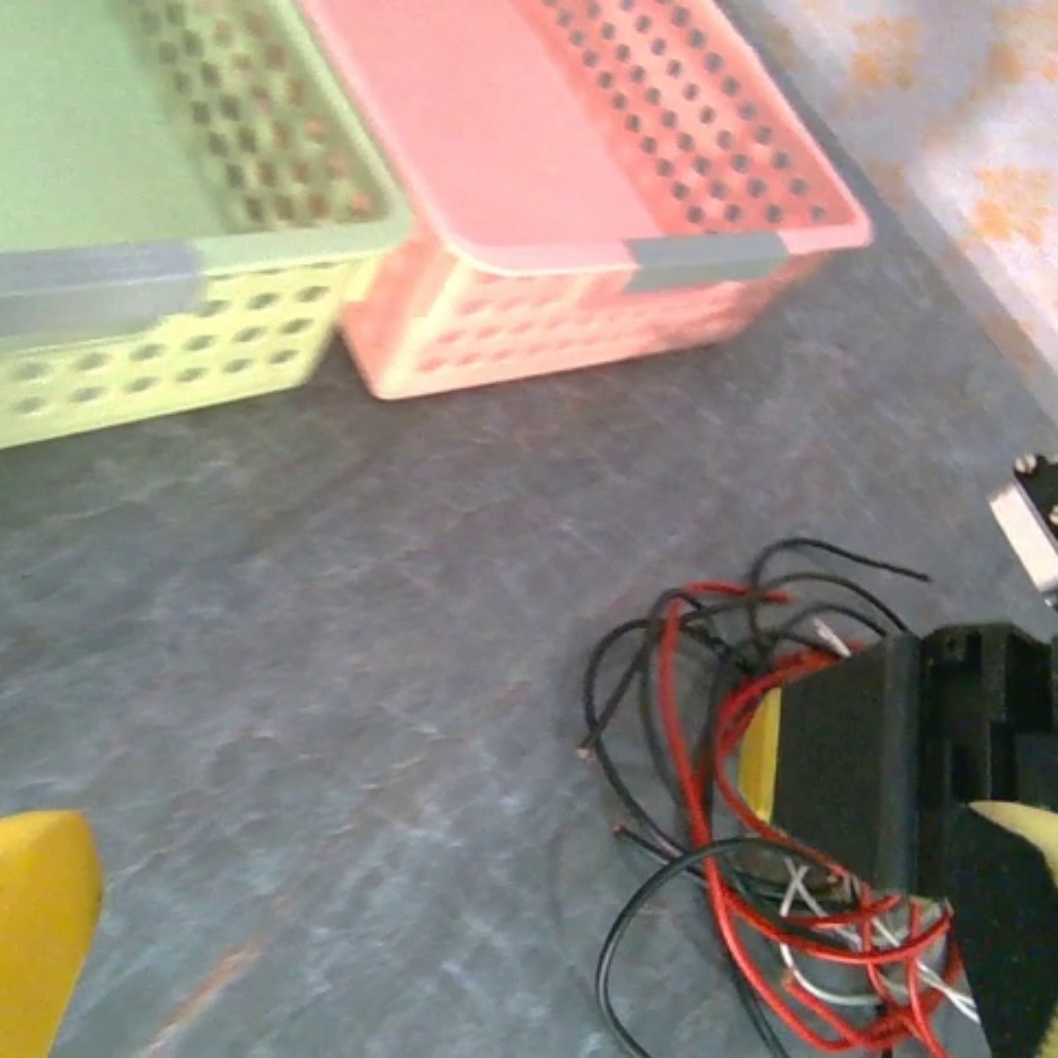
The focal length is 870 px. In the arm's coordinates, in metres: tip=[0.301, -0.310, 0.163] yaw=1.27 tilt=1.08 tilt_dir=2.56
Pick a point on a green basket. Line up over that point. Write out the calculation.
Green basket: at (98, 210)
Where the gripper would land: (237, 972)
Error right in the picture ≈ -0.084 m
Error up in the picture ≈ 0.223 m
Picture right, in the arm's axes = (cos(yaw), sin(yaw)) = (cos(1.27), sin(1.27)) = (0.296, 0.955)
Picture up, in the arm's axes = (-sin(yaw), cos(yaw)) = (-0.955, 0.296)
Move = error right · picture right + error up · picture up = -0.084 · (0.296, 0.955) + 0.223 · (-0.955, 0.296) = (-0.238, -0.014) m
Goal = tip + move = (0.301, -0.310) + (-0.238, -0.014) = (0.063, -0.324) m
Distance to move = √((-0.238)² + (-0.014)²) = 0.238 m
Lined up already (within 0.02 m)? 0.238 ≥ 0.02, so no
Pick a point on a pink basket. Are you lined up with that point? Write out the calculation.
Pink basket: at (620, 188)
Where the gripper would land: (237, 972)
Error right in the picture ≈ 0.126 m
Error up in the picture ≈ 0.349 m
Picture right, in the arm's axes = (cos(yaw), sin(yaw)) = (cos(1.27), sin(1.27)) = (0.296, 0.955)
Picture up, in the arm's axes = (-sin(yaw), cos(yaw)) = (-0.955, 0.296)
Move = error right · picture right + error up · picture up = 0.126 · (0.296, 0.955) + 0.349 · (-0.955, 0.296) = (-0.296, 0.224) m
Goal = tip + move = (0.301, -0.310) + (-0.296, 0.224) = (0.005, -0.086) m
Distance to move = √((-0.296)² + 0.224²) = 0.371 m
Lined up (within 0.02 m)? 0.371 ≥ 0.02, so no
